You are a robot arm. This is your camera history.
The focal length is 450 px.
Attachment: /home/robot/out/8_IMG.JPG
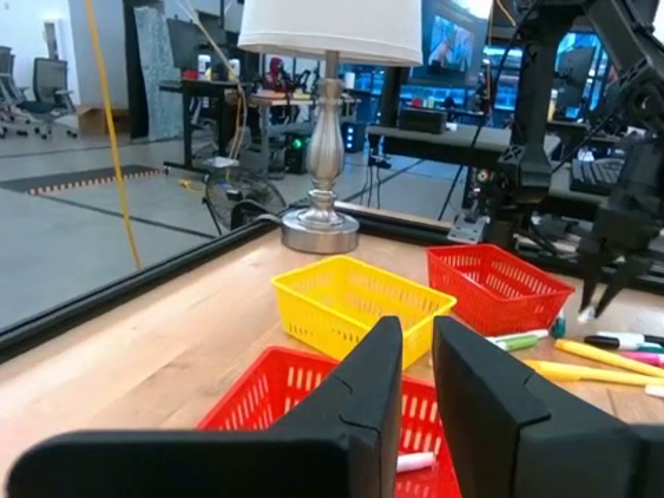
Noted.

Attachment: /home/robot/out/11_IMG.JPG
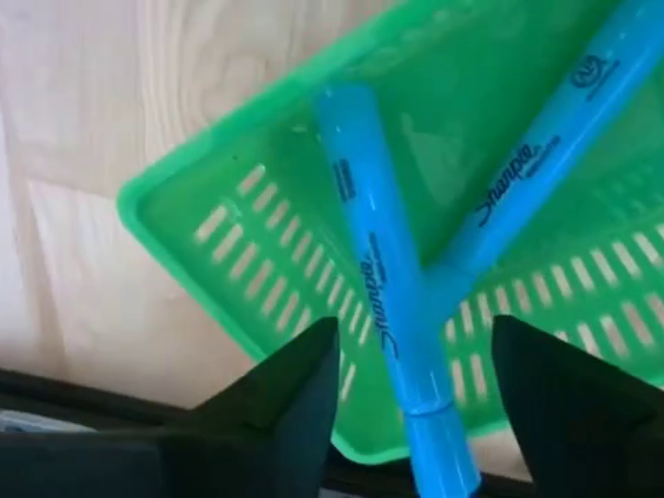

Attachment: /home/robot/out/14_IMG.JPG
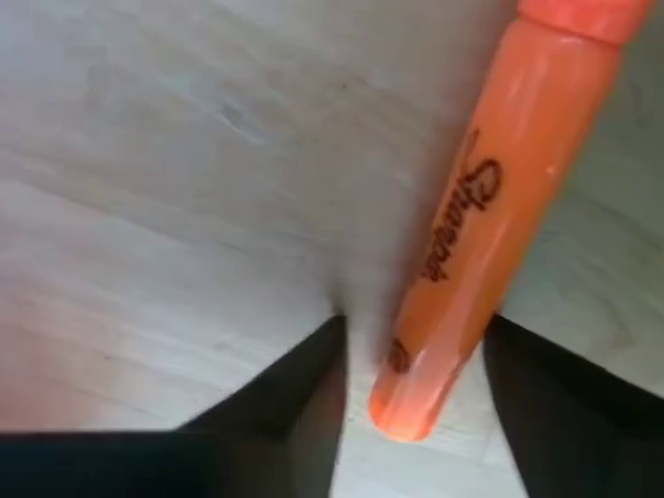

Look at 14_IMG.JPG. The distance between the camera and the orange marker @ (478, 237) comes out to three inches.
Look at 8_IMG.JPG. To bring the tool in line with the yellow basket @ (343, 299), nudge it left.
